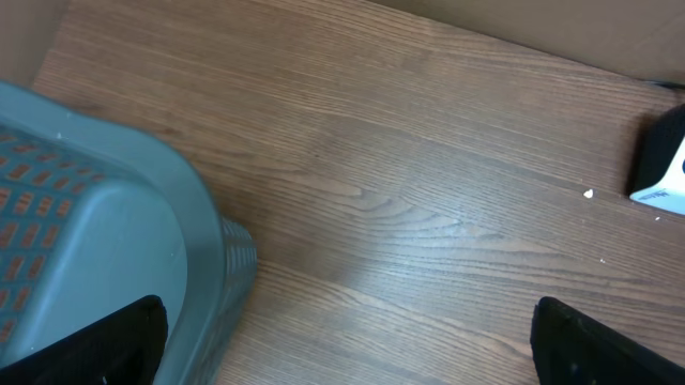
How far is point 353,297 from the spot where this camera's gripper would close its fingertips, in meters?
0.349

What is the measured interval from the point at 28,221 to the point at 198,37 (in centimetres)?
30.1

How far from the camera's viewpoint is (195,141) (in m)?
0.458

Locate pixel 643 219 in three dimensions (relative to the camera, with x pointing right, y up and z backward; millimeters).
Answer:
(381, -33, -437)

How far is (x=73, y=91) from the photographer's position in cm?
47.0

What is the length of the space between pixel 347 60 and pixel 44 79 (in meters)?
0.417

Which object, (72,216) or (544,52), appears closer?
(72,216)

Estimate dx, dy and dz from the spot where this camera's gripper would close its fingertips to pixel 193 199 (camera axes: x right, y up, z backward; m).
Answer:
(-0.071, 0.031, -0.070)

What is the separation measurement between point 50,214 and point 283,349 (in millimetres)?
307

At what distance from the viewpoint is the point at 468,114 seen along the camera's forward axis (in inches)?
18.01

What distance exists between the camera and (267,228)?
0.443 metres

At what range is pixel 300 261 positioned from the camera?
0.437 m

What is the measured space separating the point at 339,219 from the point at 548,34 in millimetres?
356

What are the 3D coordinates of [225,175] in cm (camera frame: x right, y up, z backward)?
(-15.5, 2.4, -45.2)

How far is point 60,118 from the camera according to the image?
0.172 m

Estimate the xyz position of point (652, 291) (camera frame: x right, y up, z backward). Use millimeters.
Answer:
(382, -121, -426)

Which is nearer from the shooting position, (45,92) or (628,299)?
(628,299)

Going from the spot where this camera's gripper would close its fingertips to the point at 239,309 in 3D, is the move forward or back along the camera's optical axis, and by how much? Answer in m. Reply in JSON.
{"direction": "forward", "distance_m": 0.298}

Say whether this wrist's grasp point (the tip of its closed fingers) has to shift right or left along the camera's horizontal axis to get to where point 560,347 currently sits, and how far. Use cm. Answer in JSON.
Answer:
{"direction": "right", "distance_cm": 4.9}

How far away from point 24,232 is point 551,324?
478 millimetres

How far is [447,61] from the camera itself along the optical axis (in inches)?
18.39

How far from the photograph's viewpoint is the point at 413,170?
449 mm

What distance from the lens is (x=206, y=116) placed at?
0.463m

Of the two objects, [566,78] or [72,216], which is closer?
[72,216]

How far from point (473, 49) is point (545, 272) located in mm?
305
